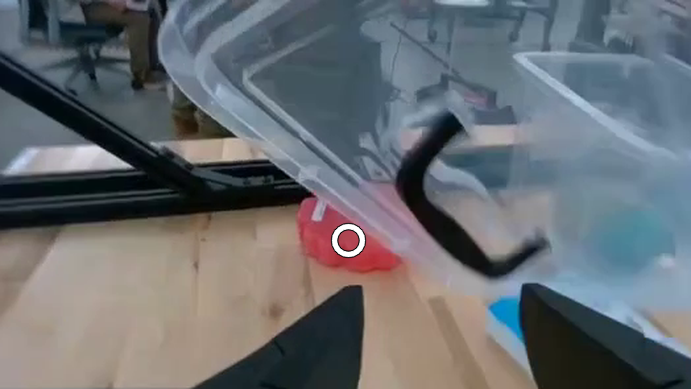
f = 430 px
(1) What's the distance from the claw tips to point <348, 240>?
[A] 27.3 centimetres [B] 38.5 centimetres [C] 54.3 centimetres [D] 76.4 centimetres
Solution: A
